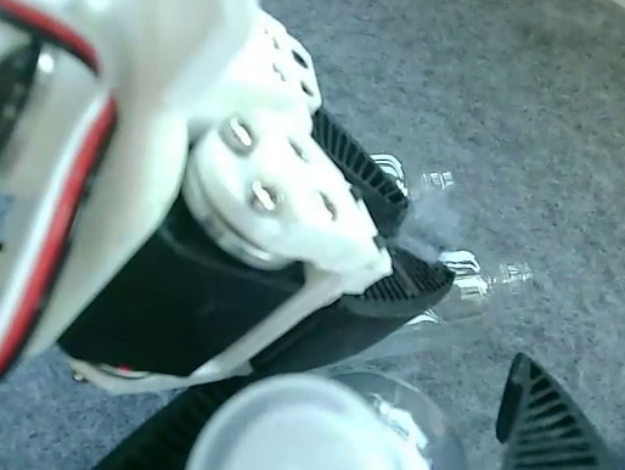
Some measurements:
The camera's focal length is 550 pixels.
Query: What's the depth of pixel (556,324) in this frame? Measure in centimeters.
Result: The estimated depth of pixel (556,324) from the camera is 23.0 centimeters.
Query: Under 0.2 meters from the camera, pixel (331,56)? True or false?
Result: False.
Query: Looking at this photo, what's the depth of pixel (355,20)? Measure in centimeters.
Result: Pixel (355,20) appears at a camera distance of 34.0 centimeters.
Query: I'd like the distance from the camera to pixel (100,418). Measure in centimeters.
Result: From the lens, pixel (100,418) is about 17.5 centimeters away.
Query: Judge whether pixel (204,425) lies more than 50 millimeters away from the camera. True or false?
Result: True.
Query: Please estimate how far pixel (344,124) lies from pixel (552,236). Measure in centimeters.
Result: A string stretched from pixel (344,124) to pixel (552,236) would measure 11.5 centimeters.
